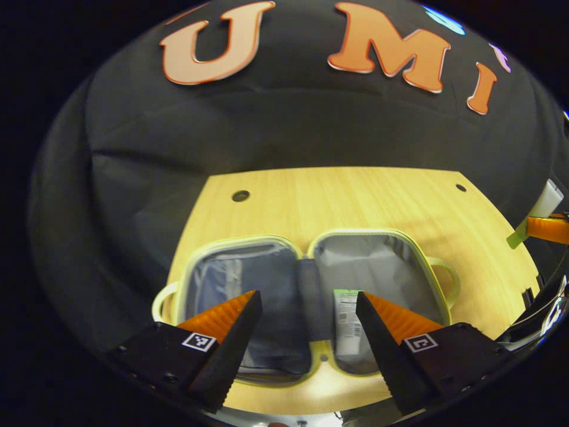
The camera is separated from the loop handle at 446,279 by 296 millimetres.
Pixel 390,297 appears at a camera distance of 297 millimetres.
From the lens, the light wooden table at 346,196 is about 552 millimetres away.
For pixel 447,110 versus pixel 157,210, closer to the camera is pixel 447,110.
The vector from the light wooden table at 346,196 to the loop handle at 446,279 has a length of 396 millimetres.
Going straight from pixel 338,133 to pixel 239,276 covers 517 millimetres.
